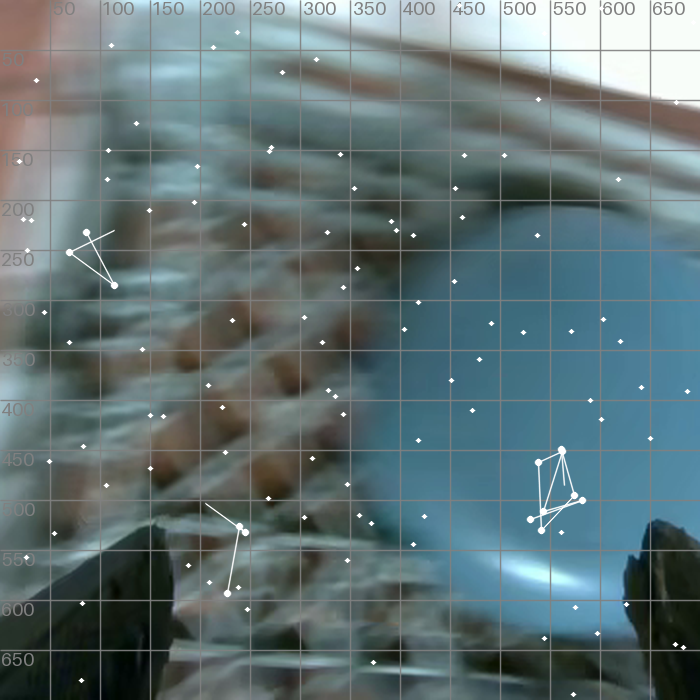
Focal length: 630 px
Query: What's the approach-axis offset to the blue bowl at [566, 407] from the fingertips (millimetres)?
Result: ~152 millimeters.
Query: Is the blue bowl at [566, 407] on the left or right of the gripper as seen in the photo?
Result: Right.
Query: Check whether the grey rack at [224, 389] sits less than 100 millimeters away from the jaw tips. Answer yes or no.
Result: No.
